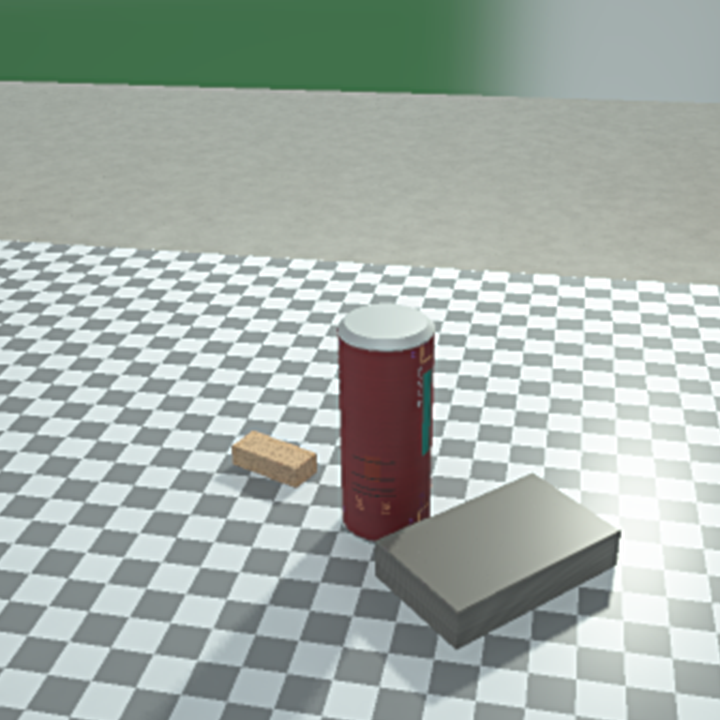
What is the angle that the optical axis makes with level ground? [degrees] 27
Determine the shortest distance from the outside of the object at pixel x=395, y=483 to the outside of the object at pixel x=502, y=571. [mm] 11
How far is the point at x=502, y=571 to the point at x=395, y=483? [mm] 78
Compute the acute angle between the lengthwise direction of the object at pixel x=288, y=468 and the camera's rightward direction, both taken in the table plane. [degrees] 34
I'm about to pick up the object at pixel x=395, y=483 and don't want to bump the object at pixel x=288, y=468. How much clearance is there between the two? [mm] 40
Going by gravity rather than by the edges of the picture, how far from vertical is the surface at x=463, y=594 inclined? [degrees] 89
